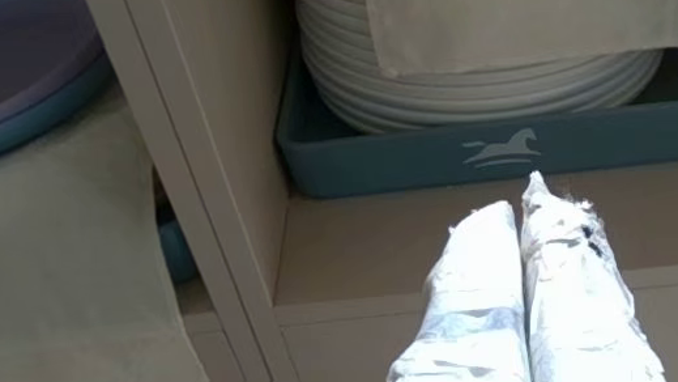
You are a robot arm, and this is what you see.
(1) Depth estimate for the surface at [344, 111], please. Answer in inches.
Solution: It's roughly 20.6 in from the lens.
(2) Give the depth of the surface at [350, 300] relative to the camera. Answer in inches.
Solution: Depth: 17.6 in.
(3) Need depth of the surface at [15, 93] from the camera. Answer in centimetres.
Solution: It's roughly 51.1 cm from the lens.
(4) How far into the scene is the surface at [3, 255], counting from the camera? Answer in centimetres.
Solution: Approximately 46.7 cm.
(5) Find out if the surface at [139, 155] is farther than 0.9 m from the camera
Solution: No.
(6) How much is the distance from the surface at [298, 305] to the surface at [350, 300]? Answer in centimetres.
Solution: About 2.8 cm, straight-line.
